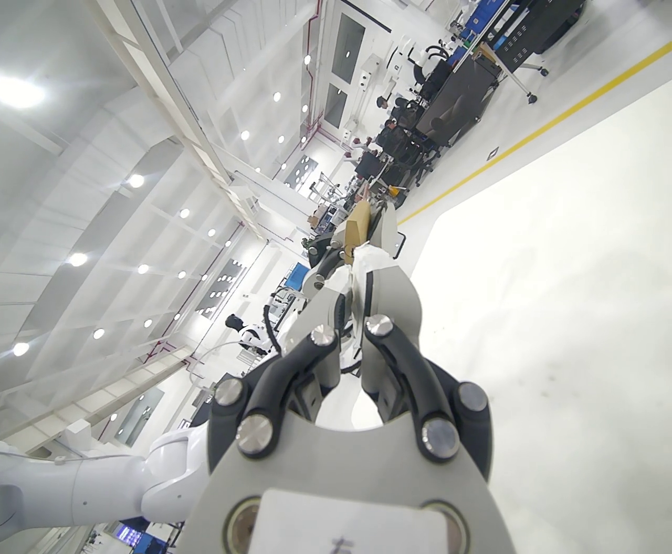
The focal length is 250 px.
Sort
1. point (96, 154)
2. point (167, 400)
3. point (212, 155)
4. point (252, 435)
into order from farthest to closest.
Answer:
1. point (167, 400)
2. point (212, 155)
3. point (96, 154)
4. point (252, 435)

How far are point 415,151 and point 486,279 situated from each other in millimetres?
5292

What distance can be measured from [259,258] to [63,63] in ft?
18.06

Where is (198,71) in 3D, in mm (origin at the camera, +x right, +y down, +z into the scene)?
(-2131, -2999, 3964)

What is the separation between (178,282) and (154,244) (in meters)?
1.54

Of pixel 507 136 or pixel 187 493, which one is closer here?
pixel 187 493

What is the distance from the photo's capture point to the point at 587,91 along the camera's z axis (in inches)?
62.76

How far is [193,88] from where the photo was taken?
158.17 inches

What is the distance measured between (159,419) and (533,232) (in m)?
8.27

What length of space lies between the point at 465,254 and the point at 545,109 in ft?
8.37

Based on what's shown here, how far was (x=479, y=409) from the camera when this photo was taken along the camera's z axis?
0.07 meters

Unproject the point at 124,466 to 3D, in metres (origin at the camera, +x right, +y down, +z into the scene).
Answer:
(-0.318, 0.323, 0.354)

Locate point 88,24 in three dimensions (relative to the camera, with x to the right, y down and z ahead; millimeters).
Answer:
(-2865, -2758, 2653)

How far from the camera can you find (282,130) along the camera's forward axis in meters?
6.98

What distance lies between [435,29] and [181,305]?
27.996 feet

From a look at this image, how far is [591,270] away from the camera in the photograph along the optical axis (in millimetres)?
250

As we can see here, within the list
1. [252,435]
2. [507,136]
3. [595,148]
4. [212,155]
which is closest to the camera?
[252,435]

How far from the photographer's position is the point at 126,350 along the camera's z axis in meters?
5.82

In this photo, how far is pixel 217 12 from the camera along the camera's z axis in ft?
13.72

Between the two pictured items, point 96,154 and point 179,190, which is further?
point 179,190

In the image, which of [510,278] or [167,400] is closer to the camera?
[510,278]

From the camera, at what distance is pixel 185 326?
7.10m

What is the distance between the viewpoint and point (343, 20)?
569.4 cm
